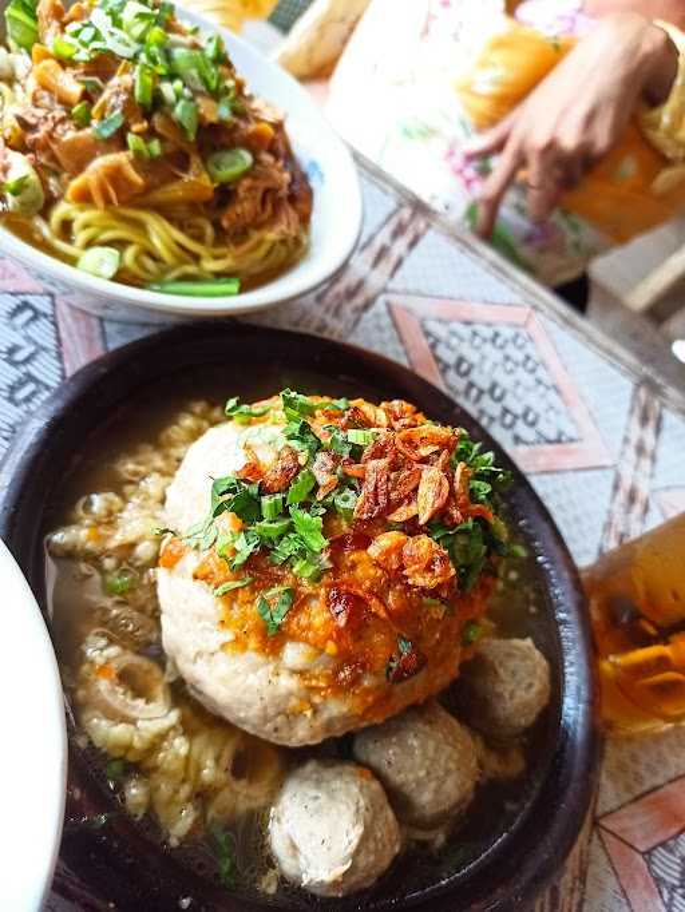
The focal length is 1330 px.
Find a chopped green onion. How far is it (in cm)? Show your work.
Position in the image: (198, 288)
Opposite edges: (147, 288), (240, 288)
Apparent span = 240 − 147 = 93 px
True span ≈ 3.5 cm
Depth = focal length × true span ÷ apparent span = 1330 × 3.5 ÷ 93 = 50.1 cm
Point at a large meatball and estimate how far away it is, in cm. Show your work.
Position in the image: (311, 635)
Opposite edges: (166, 512), (399, 710)
Apparent span = √((399 − 166)² + (710 − 512)²) = 306 px
True span ≈ 9.5 cm
Depth = focal length × true span ÷ apparent span = 1330 × 9.5 ÷ 306 = 41.3 cm
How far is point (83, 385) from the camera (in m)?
0.455
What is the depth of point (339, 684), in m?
0.407
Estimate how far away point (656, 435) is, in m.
0.609
